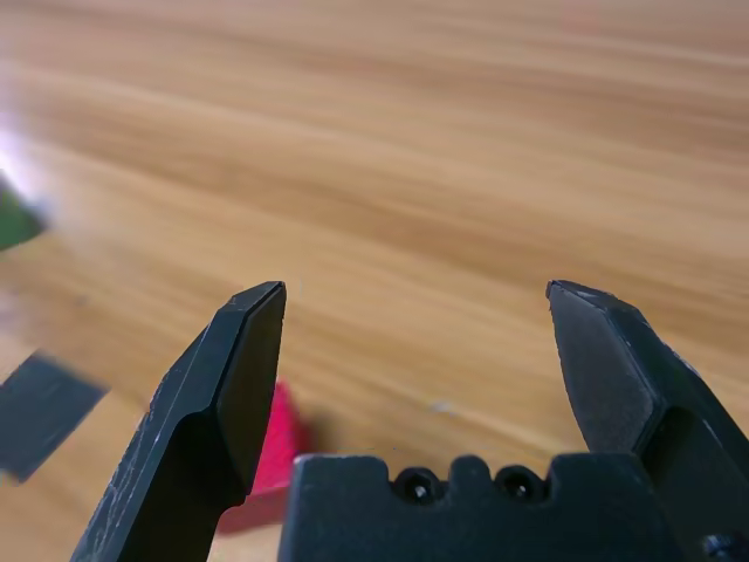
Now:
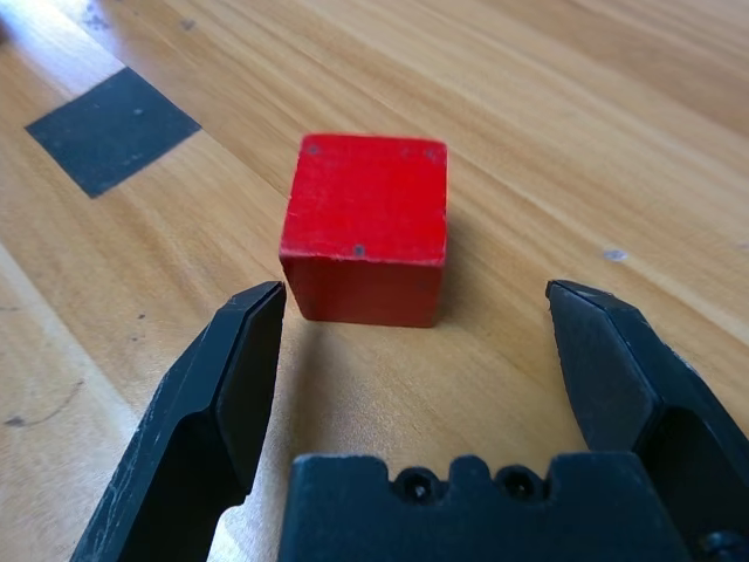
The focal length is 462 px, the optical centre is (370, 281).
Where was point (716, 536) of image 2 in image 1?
on the gripper
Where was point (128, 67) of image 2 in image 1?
[38, 348]
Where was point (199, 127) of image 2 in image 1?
[107, 390]
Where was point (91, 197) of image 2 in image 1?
[20, 483]
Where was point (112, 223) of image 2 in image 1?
[42, 502]
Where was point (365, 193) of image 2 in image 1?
hidden
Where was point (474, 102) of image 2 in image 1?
[316, 314]
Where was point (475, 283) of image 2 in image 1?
hidden
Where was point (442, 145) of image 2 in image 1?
[278, 393]
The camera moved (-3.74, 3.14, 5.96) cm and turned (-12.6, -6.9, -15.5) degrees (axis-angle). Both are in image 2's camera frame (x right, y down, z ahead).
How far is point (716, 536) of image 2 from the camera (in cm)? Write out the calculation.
In image 1: it moves with the camera, so can't triangulate
Depth ≈ 6.1 cm
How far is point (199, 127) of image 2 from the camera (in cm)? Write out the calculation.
In image 1: (107, 390)
Lens distortion: small
With the camera's turn undone = (107, 390) rotated by (12.6, 6.9, 15.5) degrees = (173, 223)
Disparity in y = 223 - 127 = 96 px
Pixels from centre = 223 - 281 = -58 px
Depth = (focal length * move down - pixels from centre * move ahead) / disparity = (462 * 3.14 - (-58) * 5.96) / 96 = (1450.68 - (-345.68)) / 96 = 1796.36 / 96 = 18.7 cm
